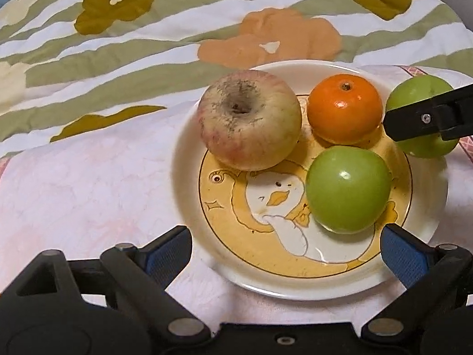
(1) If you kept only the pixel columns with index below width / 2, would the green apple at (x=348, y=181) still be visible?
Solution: No
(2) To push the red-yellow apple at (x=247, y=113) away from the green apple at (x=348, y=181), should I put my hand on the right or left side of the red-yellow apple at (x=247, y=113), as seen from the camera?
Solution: Right
